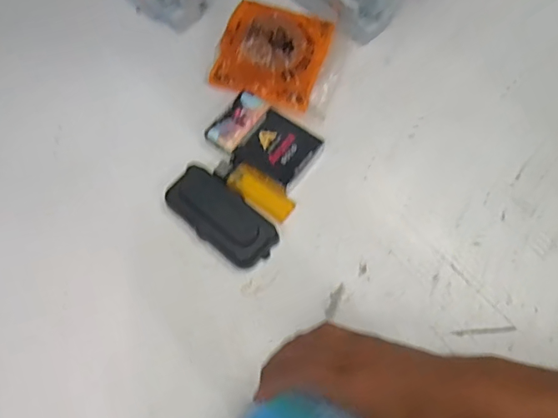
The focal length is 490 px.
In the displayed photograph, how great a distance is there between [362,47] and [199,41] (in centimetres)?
16.8

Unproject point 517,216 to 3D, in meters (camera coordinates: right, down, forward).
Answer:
(0.211, 0.007, 0.441)

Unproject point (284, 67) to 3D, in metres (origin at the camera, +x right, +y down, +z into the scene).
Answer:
(0.004, -0.135, 0.471)

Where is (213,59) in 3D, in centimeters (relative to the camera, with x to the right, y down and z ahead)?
(-6.6, -15.2, 49.7)

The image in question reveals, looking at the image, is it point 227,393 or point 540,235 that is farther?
point 540,235

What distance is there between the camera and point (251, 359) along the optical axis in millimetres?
399

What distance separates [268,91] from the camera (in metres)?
0.48

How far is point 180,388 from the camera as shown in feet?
1.29

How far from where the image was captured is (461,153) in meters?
0.47

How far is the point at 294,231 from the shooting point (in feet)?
1.44

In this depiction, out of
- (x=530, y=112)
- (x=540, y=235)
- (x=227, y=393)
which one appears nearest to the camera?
(x=227, y=393)

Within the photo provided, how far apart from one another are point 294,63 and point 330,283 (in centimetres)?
21.3

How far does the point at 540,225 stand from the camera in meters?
0.44

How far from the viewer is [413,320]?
0.41m

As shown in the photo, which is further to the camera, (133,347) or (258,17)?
(258,17)

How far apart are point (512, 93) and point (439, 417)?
33.3 cm

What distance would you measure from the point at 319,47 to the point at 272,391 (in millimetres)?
329

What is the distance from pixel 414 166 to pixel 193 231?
215mm

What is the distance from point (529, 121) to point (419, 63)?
0.12 metres

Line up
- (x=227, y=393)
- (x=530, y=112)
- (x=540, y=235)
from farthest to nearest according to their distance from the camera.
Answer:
1. (x=530, y=112)
2. (x=540, y=235)
3. (x=227, y=393)

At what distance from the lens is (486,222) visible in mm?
440

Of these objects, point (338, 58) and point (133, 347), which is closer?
point (133, 347)

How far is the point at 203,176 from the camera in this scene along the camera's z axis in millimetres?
442
